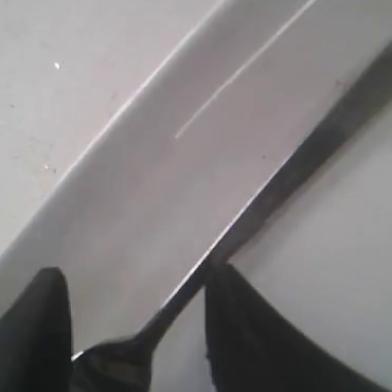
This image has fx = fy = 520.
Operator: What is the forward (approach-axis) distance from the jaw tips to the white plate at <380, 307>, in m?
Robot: 0.022
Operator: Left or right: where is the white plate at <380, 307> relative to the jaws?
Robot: right
